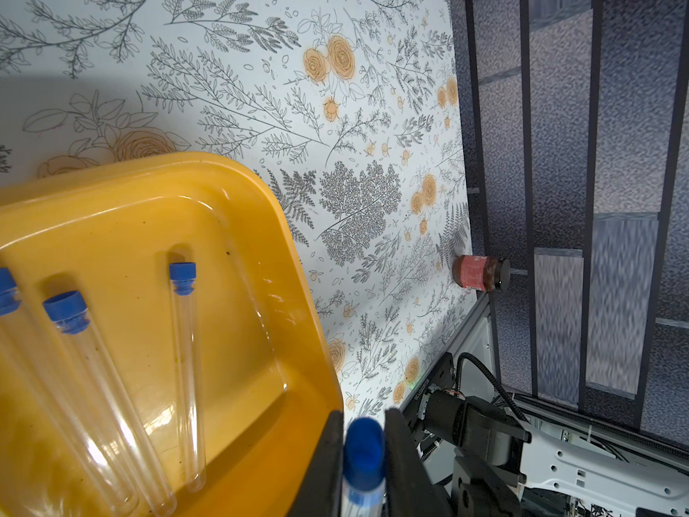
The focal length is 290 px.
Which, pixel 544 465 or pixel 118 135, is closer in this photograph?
pixel 118 135

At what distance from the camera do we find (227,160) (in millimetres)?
168

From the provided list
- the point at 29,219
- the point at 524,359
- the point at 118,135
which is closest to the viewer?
the point at 29,219

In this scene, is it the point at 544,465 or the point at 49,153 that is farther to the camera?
the point at 544,465

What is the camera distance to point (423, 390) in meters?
0.466

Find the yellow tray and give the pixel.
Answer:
[131,179]

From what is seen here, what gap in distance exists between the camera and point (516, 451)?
36.6cm

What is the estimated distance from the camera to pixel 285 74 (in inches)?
10.36

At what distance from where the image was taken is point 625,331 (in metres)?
0.503

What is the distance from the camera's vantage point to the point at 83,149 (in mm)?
177

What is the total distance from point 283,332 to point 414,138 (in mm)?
311

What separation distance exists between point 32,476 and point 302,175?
25.2 cm

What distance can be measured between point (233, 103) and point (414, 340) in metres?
0.373

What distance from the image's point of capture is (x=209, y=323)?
0.230m

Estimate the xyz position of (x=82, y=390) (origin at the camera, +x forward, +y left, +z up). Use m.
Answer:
(0.180, 0.154, -0.073)

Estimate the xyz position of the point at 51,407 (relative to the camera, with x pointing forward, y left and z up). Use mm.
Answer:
(171, 162, -77)

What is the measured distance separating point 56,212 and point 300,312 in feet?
0.488

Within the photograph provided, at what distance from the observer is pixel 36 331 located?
16.6 centimetres
